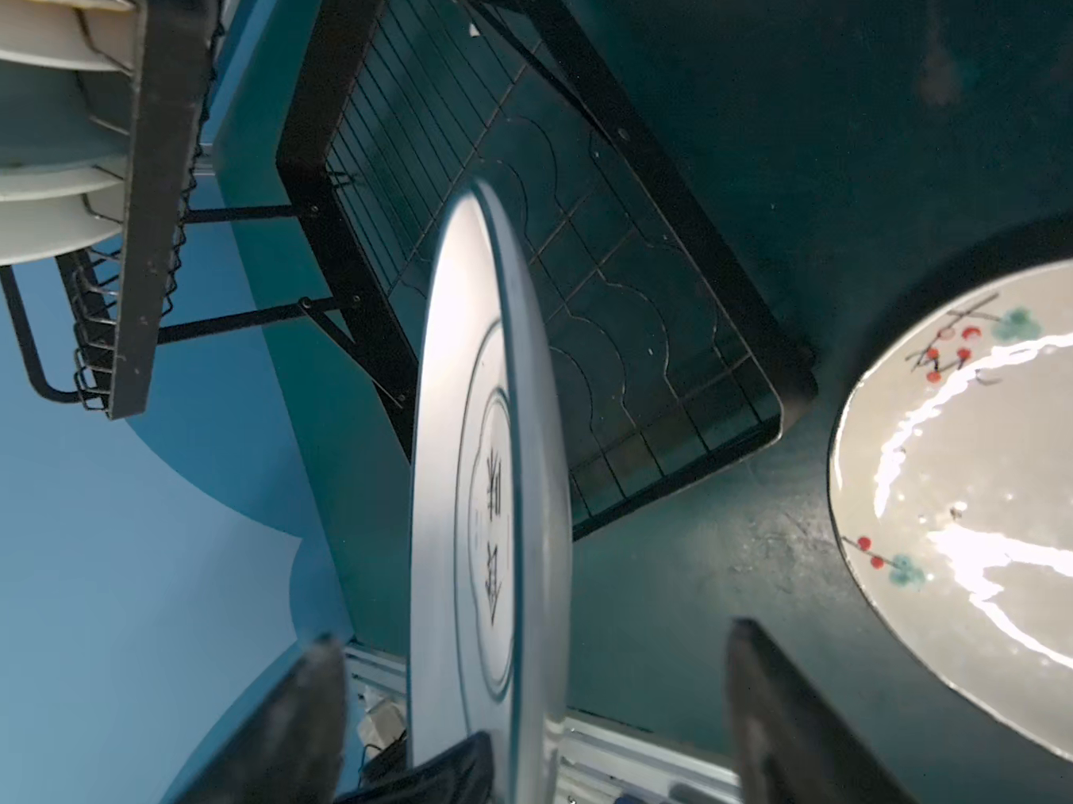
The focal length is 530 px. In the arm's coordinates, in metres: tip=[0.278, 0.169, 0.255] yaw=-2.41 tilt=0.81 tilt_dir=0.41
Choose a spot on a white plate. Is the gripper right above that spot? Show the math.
White plate: pixel (1053, 462)
Spot straight below the gripper: (861, 369)
Error right in the picture ~ 0.072 m
Error up in the picture ~ -0.023 m
Picture right, in the arm's axes = (cos(yaw), sin(yaw)) = (cos(-2.41), sin(-2.41)) = (-0.744, -0.668)
Picture up, in the arm's axes = (-sin(yaw), cos(yaw)) = (0.668, -0.744)
Move = error right * picture right + error up * picture up = 0.072 * (-0.744, -0.668) + (-0.023) * (0.668, -0.744) = (-0.069, -0.031) m
Goal = tip + move = (0.278, 0.169) + (-0.069, -0.031) = (0.209, 0.138) m
Distance to move = sqrt((-0.069)**2 + (-0.031)**2) = 0.076 m
Lined up (within 0.02 m)? 0.076 >= 0.02, so no
